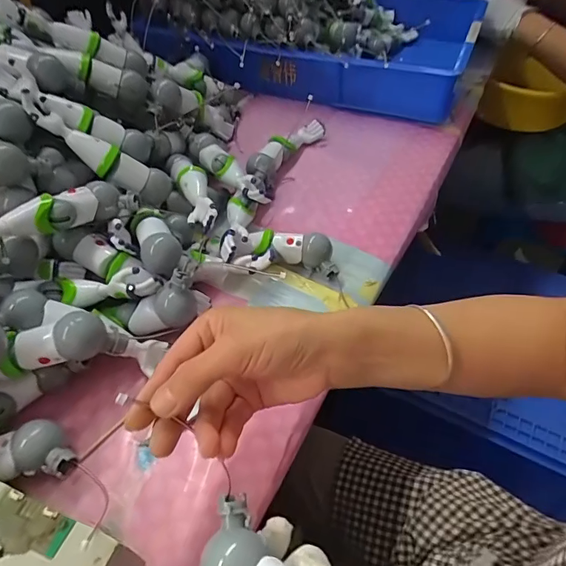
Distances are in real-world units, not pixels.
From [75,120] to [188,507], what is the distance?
35.5 cm

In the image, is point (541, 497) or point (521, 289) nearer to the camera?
point (541, 497)

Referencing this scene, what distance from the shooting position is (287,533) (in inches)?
9.76

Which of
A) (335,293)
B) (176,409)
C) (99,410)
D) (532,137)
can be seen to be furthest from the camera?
(532,137)

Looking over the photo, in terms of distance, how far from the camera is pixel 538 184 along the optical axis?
866 millimetres

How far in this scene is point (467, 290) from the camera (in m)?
1.026

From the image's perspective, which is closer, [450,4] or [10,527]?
[10,527]

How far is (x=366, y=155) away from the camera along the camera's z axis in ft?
1.905

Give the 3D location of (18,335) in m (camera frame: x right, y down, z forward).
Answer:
(-0.196, 0.039, 0.315)

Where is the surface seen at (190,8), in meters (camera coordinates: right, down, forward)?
(-0.146, -0.434, 0.673)

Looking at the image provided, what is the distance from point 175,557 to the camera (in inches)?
11.01

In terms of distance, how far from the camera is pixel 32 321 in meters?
0.327

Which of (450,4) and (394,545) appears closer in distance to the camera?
(394,545)

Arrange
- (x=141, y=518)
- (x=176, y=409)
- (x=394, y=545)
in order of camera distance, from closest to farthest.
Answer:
1. (x=176, y=409)
2. (x=141, y=518)
3. (x=394, y=545)

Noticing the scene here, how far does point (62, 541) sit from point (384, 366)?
0.214 metres

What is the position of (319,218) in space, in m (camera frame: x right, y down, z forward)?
(0.043, -0.076, 0.502)

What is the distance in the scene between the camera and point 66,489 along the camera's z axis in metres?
0.311

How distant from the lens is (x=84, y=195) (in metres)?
0.369

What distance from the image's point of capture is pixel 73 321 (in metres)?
0.315

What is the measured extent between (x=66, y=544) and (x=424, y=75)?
656mm

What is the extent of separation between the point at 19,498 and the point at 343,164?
0.491 meters

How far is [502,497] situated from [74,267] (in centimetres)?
51.4

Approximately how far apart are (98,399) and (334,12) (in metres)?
0.685
